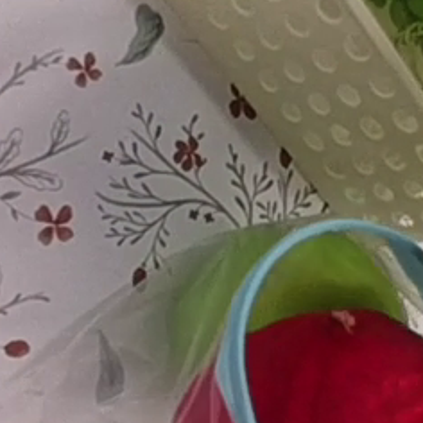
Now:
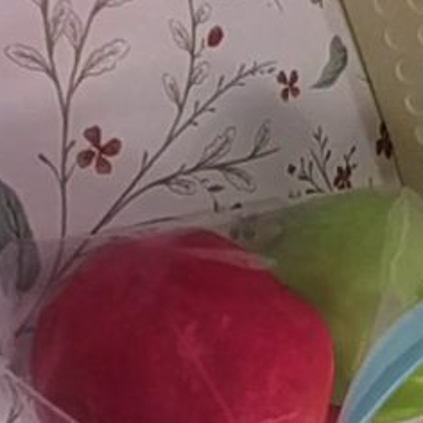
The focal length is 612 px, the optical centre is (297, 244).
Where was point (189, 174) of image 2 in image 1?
out of view
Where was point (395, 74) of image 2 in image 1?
[212, 23]
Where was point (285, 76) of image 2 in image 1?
[78, 61]
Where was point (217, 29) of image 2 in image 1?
out of view
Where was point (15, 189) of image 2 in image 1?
out of view
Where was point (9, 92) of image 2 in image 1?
out of view
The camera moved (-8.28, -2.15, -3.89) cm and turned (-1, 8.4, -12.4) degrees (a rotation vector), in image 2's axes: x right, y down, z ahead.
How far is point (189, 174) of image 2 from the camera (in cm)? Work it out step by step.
In image 1: out of view, so can't triangulate
Depth ≈ 19.3 cm
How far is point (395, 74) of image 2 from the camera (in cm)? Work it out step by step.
In image 1: (212, 23)
Lens distortion: too large to triangulate
Depth ≈ 24.3 cm
